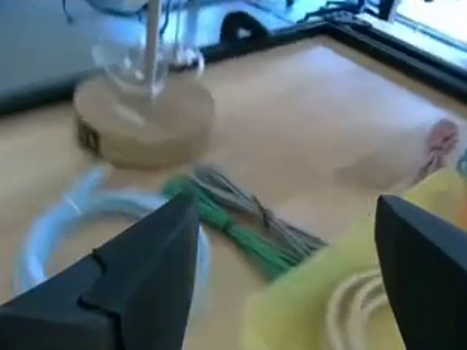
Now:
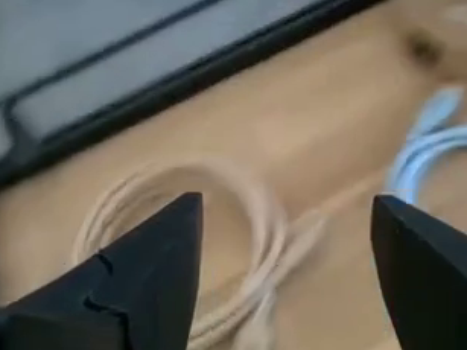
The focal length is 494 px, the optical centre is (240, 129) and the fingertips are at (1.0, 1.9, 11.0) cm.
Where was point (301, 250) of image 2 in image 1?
out of view
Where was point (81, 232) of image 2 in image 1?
out of view
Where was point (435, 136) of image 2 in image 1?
[82, 202]
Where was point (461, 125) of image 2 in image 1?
[104, 195]
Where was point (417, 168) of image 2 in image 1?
[57, 226]
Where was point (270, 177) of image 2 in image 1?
out of view
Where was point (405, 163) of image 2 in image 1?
[45, 219]
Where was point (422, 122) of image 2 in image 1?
[70, 189]
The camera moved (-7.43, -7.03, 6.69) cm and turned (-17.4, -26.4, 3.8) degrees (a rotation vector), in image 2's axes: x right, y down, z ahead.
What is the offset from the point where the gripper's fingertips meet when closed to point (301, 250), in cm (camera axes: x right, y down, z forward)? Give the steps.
Match in image 1: out of view, so can't triangulate
Estimated depth ≈ 31.1 cm
Right of the camera = (x - centre x) · depth / focal length = (301 - 240) · 31.1 / 494 = 3.8 cm
Down from the camera = (y - centre y) · depth / focal length = (250 - 129) · 31.1 / 494 = 7.6 cm
Offset = (right, down, depth) - fingertips = (3.8, 7.6, 31.1) - (1.0, 1.9, 11.0) = (2.8, 5.7, 20.1) cm
Between the fingers? no
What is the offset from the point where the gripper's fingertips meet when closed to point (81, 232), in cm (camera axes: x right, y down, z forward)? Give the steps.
Match in image 1: out of view, so can't triangulate
Estimated depth ≈ 34.0 cm
Right of the camera = (x - centre x) · depth / focal length = (81 - 240) · 34.0 / 494 = -10.9 cm
Down from the camera = (y - centre y) · depth / focal length = (232 - 129) · 34.0 / 494 = 7.1 cm
Offset = (right, down, depth) - fingertips = (-10.9, 7.1, 34.0) - (1.0, 1.9, 11.0) = (-11.9, 5.2, 23.0) cm
Between the fingers? no
